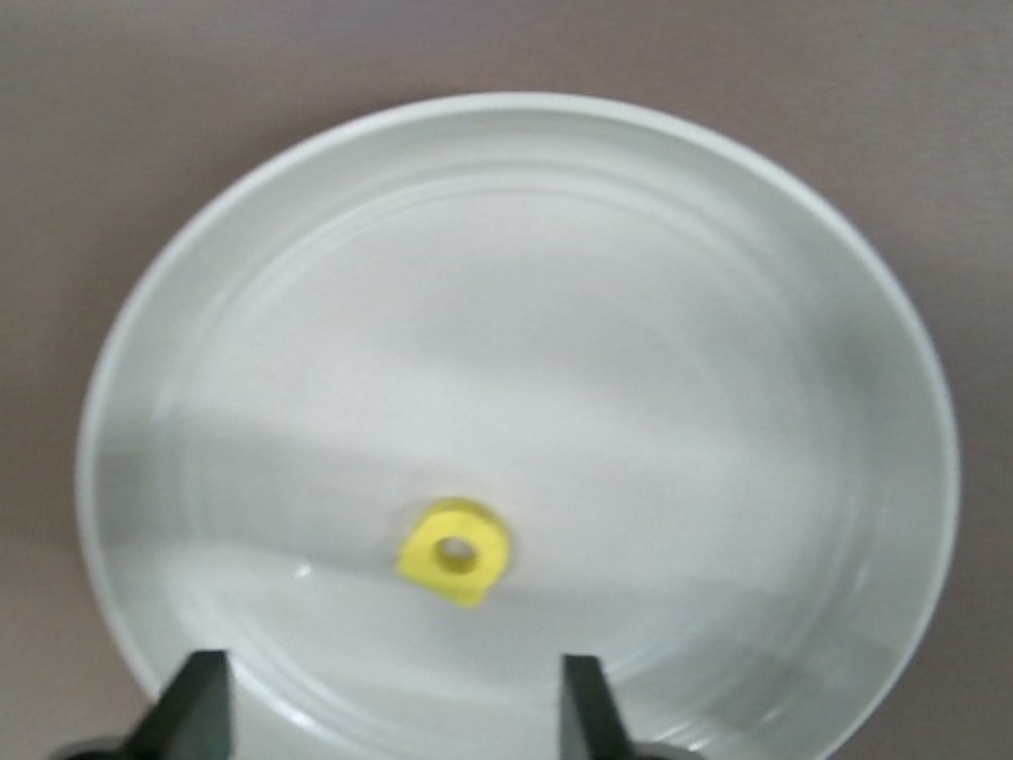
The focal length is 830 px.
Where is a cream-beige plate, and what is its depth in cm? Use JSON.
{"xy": [790, 328], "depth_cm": 18.3}
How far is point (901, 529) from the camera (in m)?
0.190
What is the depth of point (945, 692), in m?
0.228
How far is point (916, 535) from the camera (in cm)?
18.8
